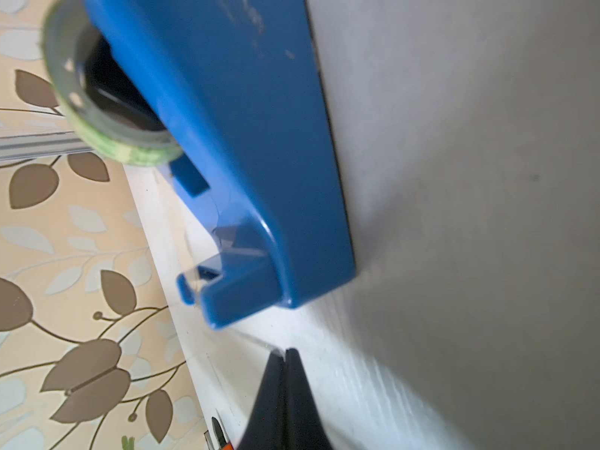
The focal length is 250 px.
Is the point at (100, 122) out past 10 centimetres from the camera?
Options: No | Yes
No
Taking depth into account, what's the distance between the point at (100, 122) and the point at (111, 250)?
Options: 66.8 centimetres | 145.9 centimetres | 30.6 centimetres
66.8 centimetres
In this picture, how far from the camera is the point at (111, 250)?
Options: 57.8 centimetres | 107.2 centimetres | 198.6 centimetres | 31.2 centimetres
57.8 centimetres
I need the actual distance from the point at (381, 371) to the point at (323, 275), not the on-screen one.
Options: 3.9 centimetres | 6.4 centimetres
3.9 centimetres
